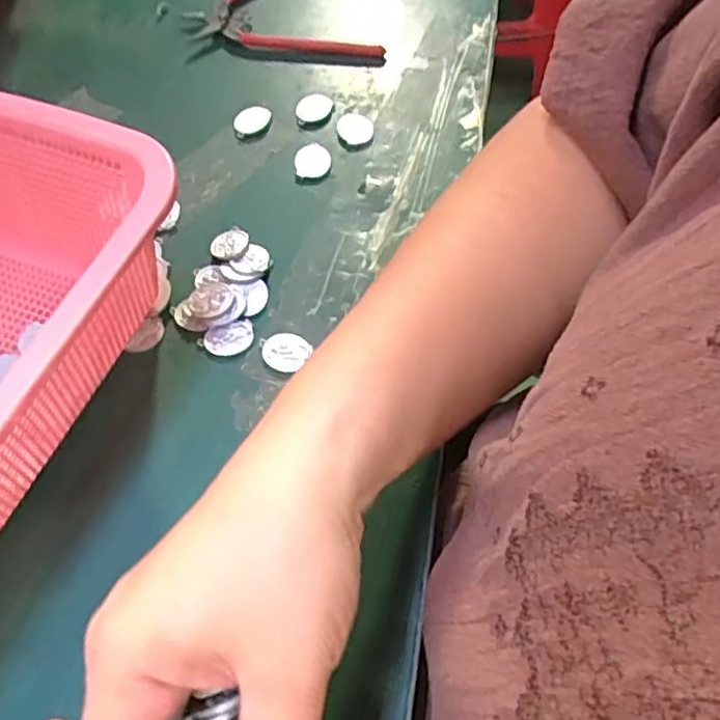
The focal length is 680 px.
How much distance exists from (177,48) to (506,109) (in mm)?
1180

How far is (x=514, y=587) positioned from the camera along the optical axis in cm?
18.8

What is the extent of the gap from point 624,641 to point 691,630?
0.60 inches

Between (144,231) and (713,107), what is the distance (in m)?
0.226

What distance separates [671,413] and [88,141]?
274mm

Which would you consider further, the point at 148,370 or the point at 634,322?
the point at 148,370

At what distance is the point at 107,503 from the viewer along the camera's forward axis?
12.26 inches

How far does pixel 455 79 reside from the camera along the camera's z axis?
1.478 feet

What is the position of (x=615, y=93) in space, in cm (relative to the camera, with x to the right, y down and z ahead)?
(9.2, -9.6, 24.6)

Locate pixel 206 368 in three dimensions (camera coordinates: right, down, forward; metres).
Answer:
(-0.077, 0.004, 0.344)

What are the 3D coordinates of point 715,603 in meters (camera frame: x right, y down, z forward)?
(0.071, 0.049, 0.136)

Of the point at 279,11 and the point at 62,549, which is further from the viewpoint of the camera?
the point at 279,11

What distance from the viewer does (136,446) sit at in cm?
32.4

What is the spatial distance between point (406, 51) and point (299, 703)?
0.422 meters

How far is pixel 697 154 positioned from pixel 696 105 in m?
0.022

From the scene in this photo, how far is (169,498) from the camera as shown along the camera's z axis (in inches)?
12.12

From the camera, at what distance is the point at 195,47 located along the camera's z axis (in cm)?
48.1

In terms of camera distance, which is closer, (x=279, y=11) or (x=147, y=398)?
(x=147, y=398)

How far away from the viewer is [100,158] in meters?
0.314

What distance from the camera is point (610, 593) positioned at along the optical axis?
15.4 cm

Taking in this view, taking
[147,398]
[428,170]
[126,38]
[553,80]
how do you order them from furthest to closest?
[126,38]
[428,170]
[147,398]
[553,80]

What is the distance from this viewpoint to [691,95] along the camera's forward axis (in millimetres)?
199

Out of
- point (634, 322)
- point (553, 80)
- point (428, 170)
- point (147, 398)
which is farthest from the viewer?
point (428, 170)
